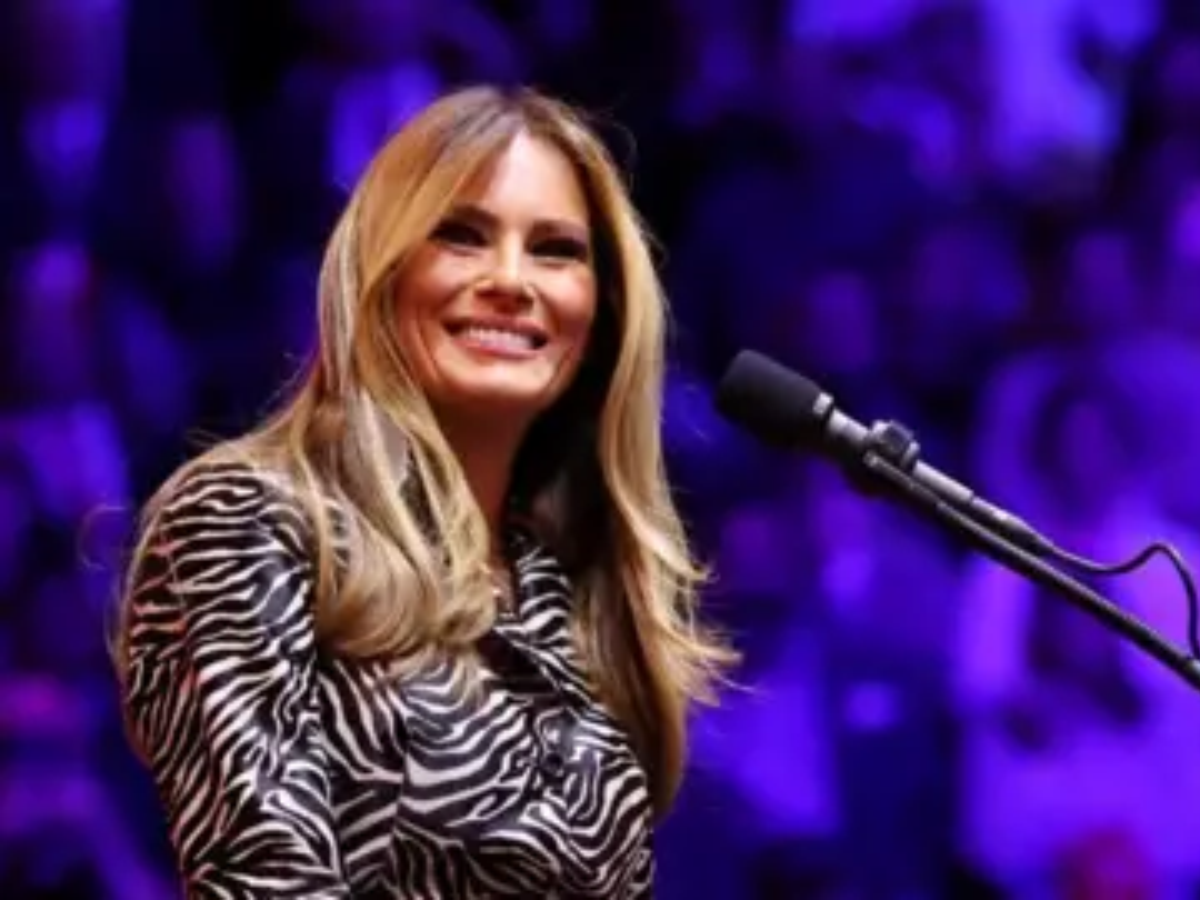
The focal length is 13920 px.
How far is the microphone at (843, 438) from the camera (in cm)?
758.8
